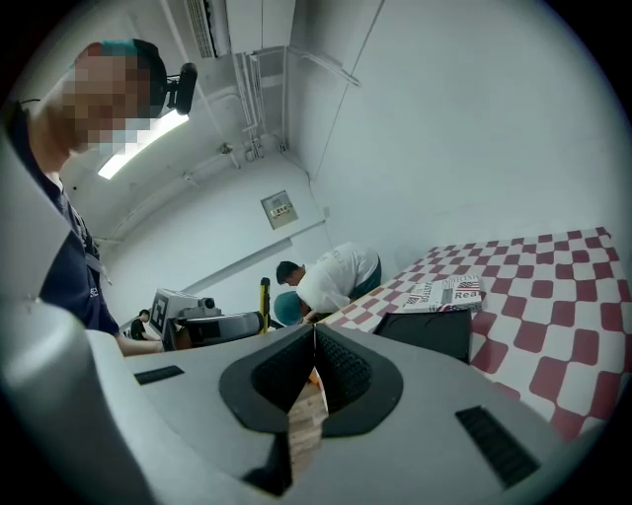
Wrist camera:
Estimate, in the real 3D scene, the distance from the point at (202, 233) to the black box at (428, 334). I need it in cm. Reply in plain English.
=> A straight line from the point at (202, 233) to the black box at (428, 334) would be 296 cm long.
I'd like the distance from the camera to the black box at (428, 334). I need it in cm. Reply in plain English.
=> The distance from the camera to the black box at (428, 334) is 27 cm.
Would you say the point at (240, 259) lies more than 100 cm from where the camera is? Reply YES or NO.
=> YES.
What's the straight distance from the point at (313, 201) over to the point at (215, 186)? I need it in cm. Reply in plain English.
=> From the point at (313, 201) to the point at (215, 186) it is 179 cm.
